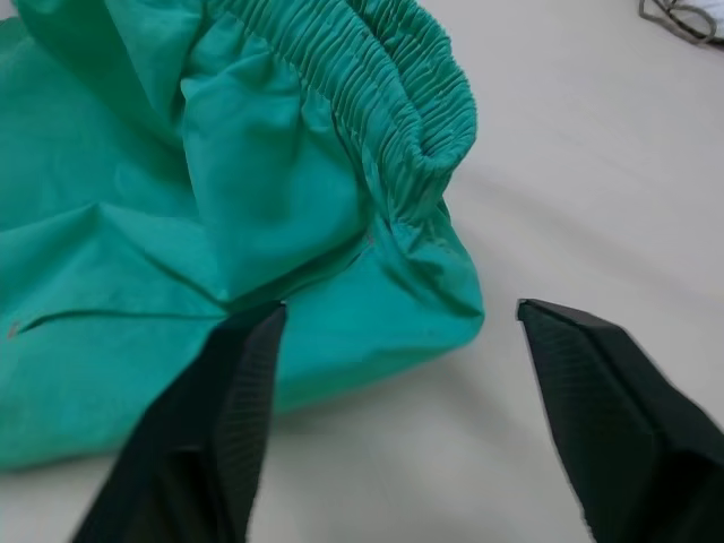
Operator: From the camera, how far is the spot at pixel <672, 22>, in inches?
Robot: 15.3 in.
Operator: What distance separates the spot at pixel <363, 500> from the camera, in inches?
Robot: Approximately 5.1 in.
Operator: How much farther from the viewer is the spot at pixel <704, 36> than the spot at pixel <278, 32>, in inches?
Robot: That's about 9.5 in.
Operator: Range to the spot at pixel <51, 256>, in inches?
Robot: Roughly 6.2 in from the viewpoint.
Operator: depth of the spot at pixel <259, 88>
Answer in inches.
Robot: About 5.3 in from the camera.
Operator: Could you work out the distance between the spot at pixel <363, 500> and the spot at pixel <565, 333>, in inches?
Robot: Close to 3.3 in.
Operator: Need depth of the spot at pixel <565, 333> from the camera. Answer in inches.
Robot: Roughly 3.3 in from the viewpoint.
